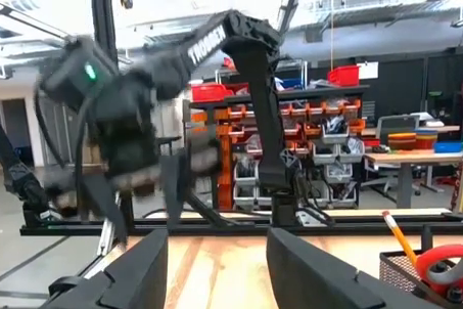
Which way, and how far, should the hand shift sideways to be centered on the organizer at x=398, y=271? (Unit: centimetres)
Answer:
Roughly 19.6 cm to the right.
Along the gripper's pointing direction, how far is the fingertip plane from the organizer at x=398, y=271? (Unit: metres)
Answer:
Approx. 0.169 m.
